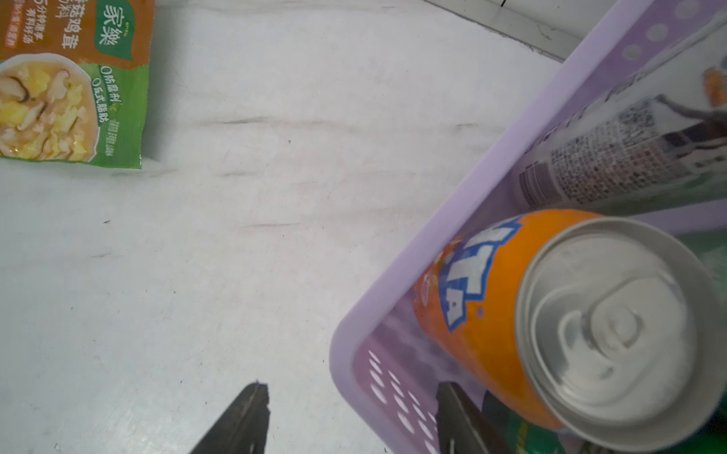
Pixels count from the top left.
For this photo, is the point at [514, 342] or the point at [329, 396] closer to the camera? Tell me briefly. The point at [514, 342], by the look of it.
How far off is the point at [96, 421] from whoever took this picture? Tell me briefly. 178 mm, roughly.
the depth at the point at [278, 16]? Answer in a sentence. The camera is 220 mm from the point at [278, 16].
Tell me if the point at [224, 148] is beyond 100 mm from the camera. yes
How far back from the lens is the point at [202, 359]? Tell me briefly. 183 mm.
I need the actual distance from the point at [224, 148] to the point at [329, 396], not the on-screen one. Tell me briefly. About 165 mm apart.
Depth estimate for the point at [228, 333], please. Answer in a sentence. The camera is 186 mm from the point at [228, 333].
